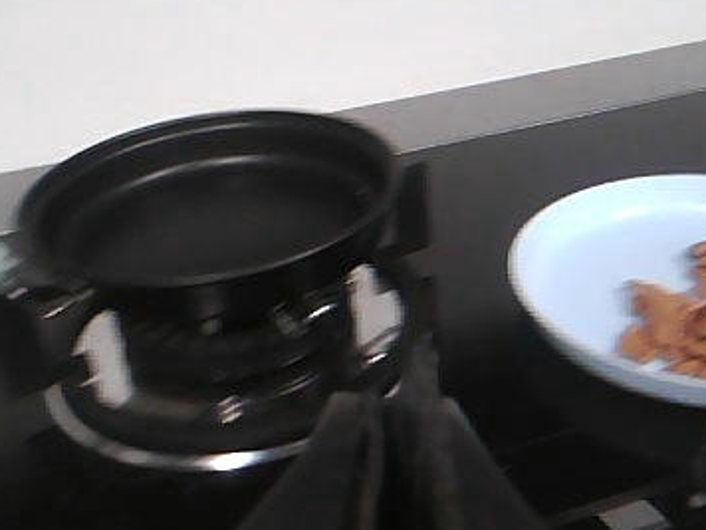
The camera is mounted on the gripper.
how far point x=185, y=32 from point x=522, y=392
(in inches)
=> 14.6 in
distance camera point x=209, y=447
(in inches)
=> 15.3 in
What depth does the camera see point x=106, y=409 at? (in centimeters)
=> 41.3 cm
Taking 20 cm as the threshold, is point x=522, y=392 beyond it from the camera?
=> yep
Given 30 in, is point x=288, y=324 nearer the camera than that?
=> yep
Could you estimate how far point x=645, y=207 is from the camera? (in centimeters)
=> 52.0 cm
